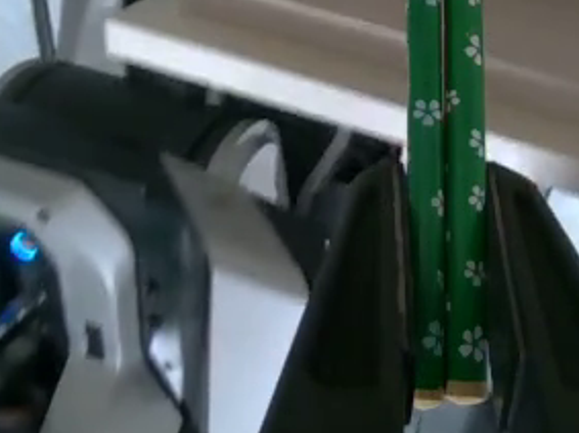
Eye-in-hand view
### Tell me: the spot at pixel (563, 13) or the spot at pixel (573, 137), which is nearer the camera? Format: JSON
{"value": "spot at pixel (573, 137)"}

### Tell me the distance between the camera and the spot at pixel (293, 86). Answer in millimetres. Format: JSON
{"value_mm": 285}

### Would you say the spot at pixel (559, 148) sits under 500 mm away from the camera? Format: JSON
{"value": true}

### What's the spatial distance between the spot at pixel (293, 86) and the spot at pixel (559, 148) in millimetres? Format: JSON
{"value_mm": 113}

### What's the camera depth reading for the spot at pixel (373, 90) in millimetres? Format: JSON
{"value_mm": 276}

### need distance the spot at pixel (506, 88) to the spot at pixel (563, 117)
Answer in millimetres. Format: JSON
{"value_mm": 28}

